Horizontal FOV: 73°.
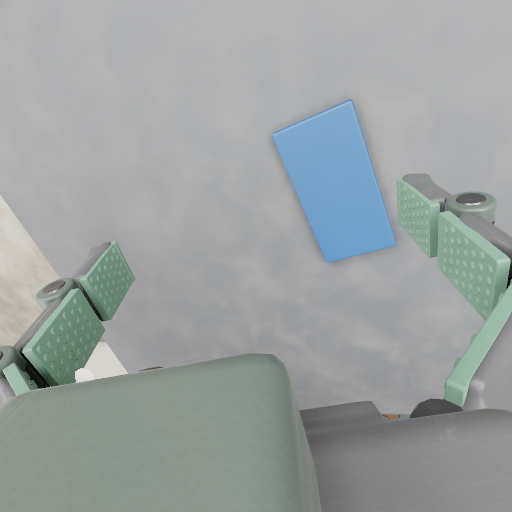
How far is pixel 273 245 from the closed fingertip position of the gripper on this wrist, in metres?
0.14

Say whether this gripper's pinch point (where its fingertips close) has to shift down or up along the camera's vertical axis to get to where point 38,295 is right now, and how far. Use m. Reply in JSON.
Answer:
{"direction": "down", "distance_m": 0.028}

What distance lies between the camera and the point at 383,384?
0.38 meters

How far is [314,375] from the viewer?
0.40m

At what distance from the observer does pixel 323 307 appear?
1.112ft

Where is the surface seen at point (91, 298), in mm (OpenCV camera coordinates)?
(-72, 19, 151)

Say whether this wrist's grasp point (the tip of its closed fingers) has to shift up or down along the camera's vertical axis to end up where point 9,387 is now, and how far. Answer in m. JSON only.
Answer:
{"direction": "down", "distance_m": 0.049}

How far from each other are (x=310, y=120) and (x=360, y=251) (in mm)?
114

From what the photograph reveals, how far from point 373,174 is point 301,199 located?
5.6cm

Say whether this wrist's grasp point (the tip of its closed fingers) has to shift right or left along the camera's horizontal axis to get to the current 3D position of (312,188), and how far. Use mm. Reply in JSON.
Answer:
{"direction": "right", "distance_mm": 44}

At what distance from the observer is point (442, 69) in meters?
0.21

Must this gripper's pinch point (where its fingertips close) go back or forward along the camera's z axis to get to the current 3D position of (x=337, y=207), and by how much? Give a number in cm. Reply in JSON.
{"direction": "forward", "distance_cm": 9.9}

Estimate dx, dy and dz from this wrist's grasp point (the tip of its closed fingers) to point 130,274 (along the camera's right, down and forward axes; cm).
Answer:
(-6.6, 2.2, 0.9)

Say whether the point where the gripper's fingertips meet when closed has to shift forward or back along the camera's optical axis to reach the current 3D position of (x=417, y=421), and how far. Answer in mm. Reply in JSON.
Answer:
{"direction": "back", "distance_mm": 125}

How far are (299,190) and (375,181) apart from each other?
0.185 feet

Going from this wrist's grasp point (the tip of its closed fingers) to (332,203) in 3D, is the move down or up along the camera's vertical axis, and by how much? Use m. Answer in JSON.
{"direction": "up", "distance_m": 0.029}

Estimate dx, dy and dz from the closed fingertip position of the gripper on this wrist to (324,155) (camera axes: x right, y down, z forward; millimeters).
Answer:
(50, -61, 79)

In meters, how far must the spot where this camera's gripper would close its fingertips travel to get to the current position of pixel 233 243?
0.15

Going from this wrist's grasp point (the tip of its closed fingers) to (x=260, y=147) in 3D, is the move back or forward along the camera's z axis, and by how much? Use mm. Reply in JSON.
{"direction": "forward", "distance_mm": 92}

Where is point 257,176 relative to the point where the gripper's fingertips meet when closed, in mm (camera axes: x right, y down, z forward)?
(2, -52, 106)
